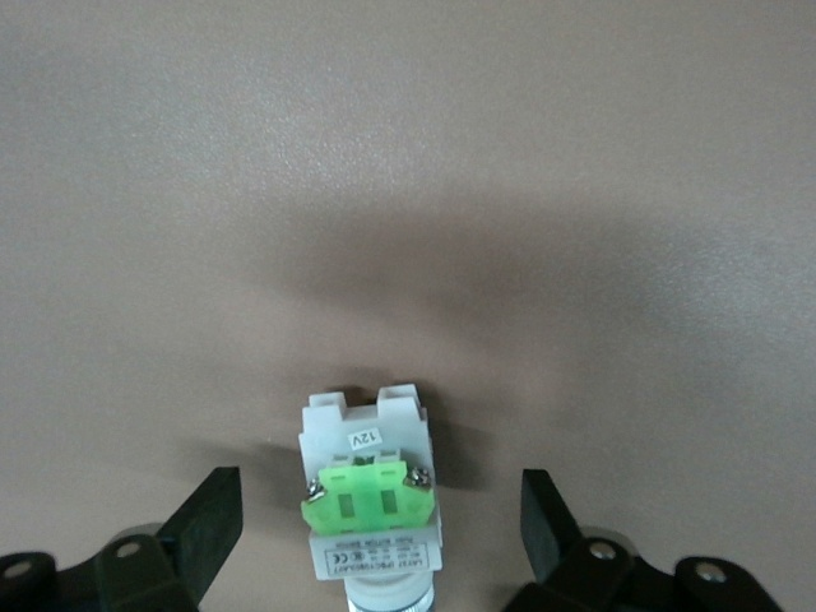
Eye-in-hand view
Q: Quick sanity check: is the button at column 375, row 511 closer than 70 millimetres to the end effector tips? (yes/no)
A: yes
